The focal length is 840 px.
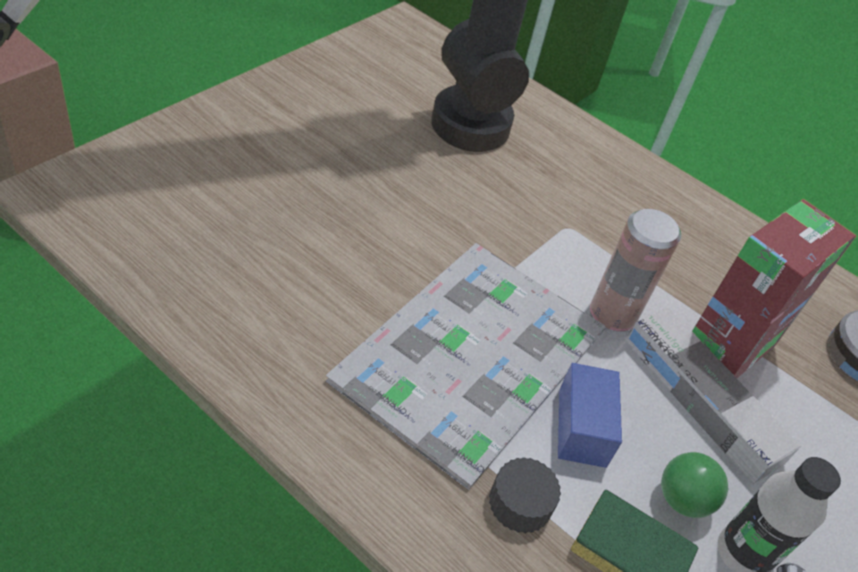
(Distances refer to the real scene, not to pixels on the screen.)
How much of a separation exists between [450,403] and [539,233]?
10.82 inches

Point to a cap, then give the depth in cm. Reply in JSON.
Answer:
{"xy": [525, 494], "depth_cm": 71.1}

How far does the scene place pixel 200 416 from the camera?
58.83 inches

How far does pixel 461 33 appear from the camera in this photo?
100.0cm

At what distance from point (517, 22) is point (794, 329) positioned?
0.459 m

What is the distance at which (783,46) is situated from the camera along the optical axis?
106.57 inches

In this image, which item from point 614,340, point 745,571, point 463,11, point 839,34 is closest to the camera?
point 745,571

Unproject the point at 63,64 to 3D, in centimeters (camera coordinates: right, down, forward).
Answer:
(-90.6, -54.9, 209.4)

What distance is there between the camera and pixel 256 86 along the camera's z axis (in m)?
1.077

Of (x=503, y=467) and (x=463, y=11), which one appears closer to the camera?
(x=503, y=467)

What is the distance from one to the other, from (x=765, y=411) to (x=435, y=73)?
2.050 feet

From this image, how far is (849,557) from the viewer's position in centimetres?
75.1

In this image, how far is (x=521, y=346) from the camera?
843mm

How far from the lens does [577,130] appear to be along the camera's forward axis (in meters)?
1.119

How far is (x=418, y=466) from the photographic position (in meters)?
0.747

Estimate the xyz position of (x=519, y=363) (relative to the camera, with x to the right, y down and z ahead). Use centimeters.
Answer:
(8.9, 7.6, 82.8)

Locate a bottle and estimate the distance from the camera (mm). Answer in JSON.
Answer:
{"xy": [778, 517], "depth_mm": 657}

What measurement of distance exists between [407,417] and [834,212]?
5.842ft

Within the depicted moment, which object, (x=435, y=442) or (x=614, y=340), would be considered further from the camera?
(x=614, y=340)
